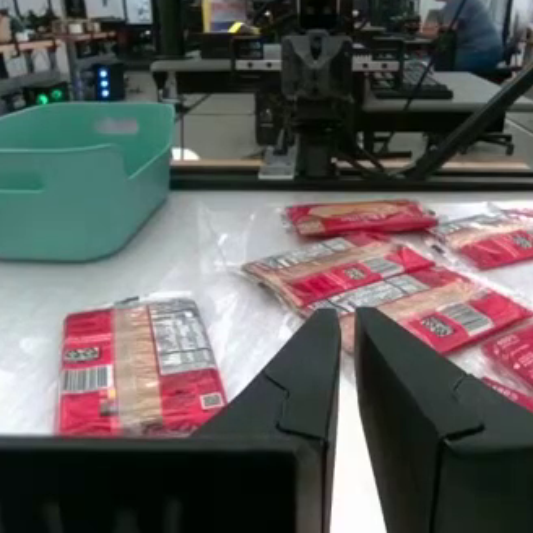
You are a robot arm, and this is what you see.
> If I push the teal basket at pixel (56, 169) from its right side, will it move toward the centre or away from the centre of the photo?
Away from the centre.
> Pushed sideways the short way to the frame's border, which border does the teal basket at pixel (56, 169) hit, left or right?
Left.
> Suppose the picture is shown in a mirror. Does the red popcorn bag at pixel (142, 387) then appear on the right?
Yes.
